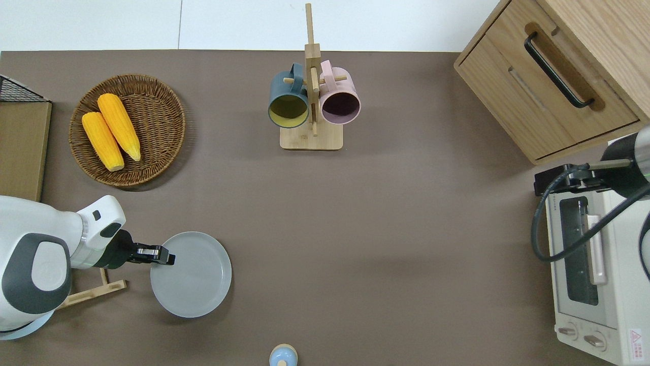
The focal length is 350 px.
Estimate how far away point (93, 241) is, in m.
0.57
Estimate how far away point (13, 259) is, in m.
0.46
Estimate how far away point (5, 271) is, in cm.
44.7
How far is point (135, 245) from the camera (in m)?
0.66
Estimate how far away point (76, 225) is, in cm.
55.9
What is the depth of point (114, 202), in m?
0.60
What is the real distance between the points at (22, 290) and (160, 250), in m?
0.24
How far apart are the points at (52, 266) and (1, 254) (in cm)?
5.7
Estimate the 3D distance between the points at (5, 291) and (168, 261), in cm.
31.2
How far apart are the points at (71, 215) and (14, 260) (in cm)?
12.1
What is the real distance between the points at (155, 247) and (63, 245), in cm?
17.2
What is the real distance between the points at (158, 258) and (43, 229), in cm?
19.7
